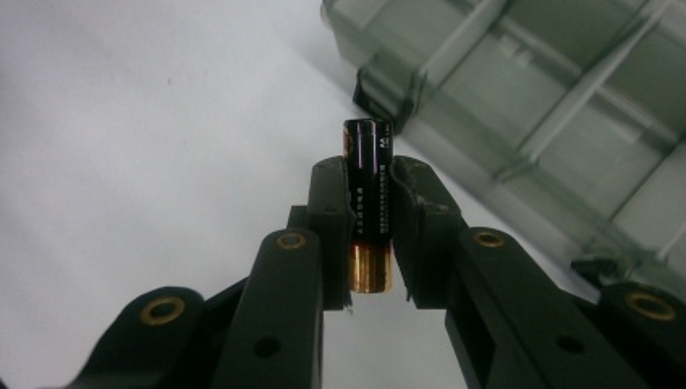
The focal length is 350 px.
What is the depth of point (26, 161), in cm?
19.0
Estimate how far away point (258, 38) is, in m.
0.182
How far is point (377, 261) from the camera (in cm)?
9.5
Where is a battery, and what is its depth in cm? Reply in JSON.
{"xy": [368, 133], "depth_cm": 9.2}
